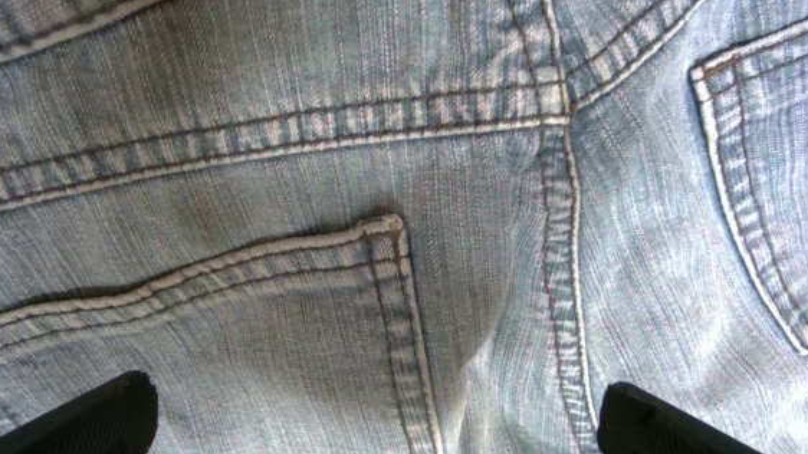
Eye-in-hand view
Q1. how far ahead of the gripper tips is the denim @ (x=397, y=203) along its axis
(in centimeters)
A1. 5.0cm

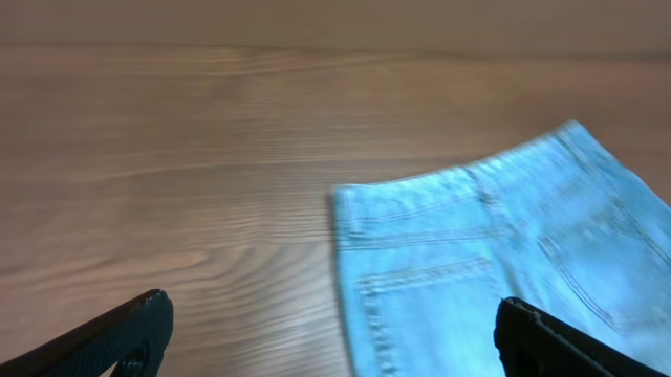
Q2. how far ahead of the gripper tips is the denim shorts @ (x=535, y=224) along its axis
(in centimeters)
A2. 25.5cm

